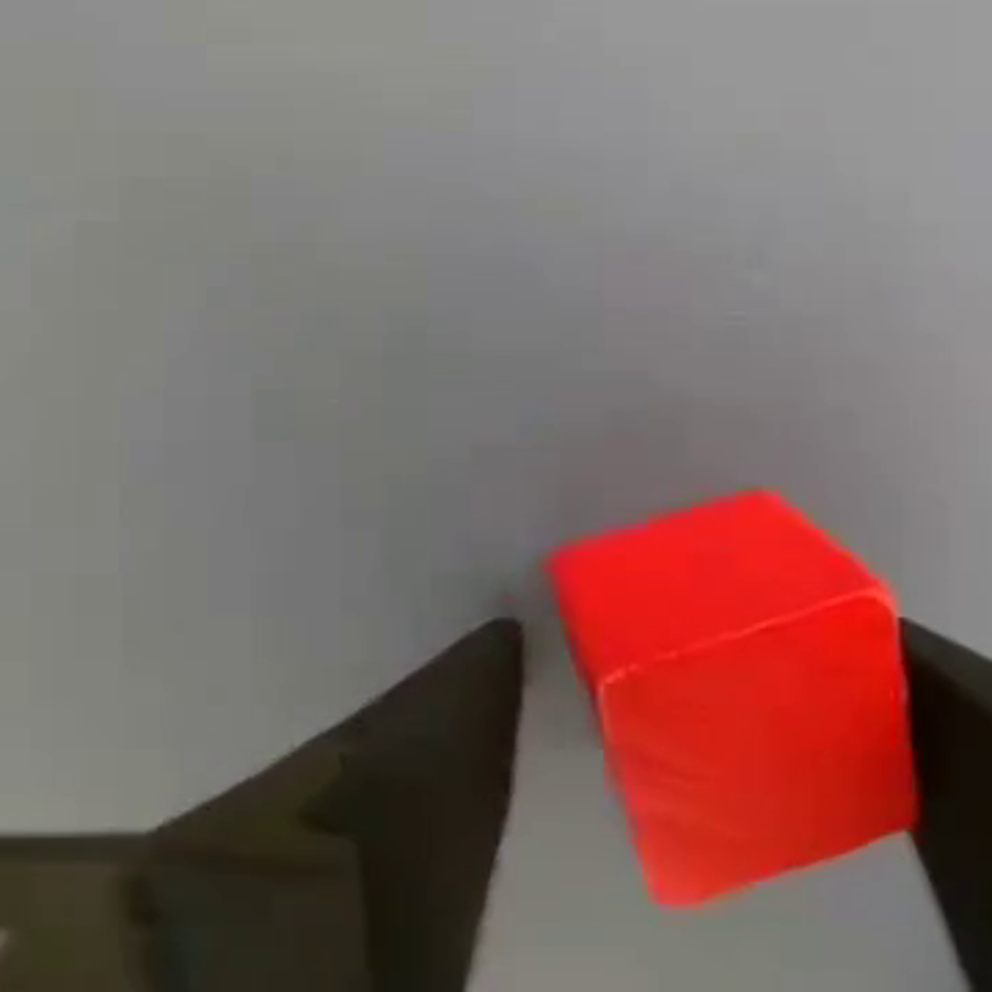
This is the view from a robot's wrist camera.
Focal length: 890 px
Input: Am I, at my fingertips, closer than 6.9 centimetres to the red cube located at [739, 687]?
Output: yes
